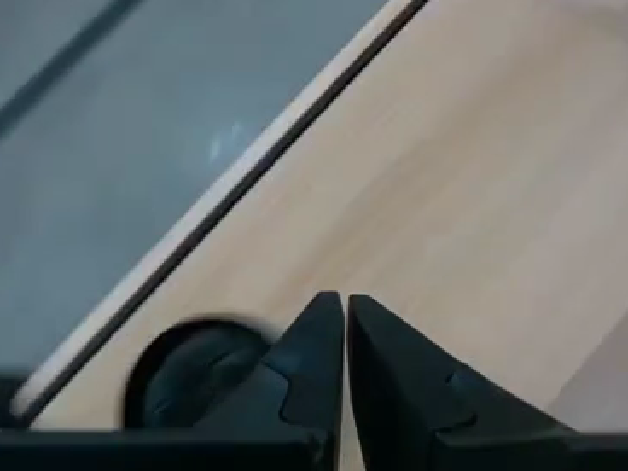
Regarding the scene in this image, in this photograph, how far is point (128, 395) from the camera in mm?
306

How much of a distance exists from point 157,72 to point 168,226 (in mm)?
427

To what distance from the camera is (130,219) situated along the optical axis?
1321 millimetres

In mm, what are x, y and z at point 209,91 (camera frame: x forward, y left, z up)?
(1375, 266, 364)

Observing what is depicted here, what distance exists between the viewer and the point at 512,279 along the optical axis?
0.955ft

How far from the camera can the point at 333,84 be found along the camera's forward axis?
0.35 meters

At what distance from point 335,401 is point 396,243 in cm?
24.5

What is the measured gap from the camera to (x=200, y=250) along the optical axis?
12.86 inches

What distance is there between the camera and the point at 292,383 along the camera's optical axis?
0.07 meters

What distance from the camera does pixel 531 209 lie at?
29.8 centimetres

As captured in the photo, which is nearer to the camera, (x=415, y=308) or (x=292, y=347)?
(x=292, y=347)

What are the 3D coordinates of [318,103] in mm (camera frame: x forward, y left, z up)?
(348, -2, 84)

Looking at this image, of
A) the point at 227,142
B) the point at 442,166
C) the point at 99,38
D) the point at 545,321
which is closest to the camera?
the point at 545,321

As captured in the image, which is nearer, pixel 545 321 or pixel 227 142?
pixel 545 321

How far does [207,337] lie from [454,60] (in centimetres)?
21.5

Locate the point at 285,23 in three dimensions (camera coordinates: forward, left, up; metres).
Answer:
(1.385, 0.073, 0.539)

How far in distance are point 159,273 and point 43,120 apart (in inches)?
51.94

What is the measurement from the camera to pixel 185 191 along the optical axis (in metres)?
1.31

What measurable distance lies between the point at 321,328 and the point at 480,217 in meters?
0.23

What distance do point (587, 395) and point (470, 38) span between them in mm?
214

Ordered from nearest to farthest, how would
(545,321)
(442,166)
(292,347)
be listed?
(292,347) < (545,321) < (442,166)

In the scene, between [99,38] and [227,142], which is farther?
[99,38]

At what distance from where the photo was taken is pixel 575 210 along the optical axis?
0.29m
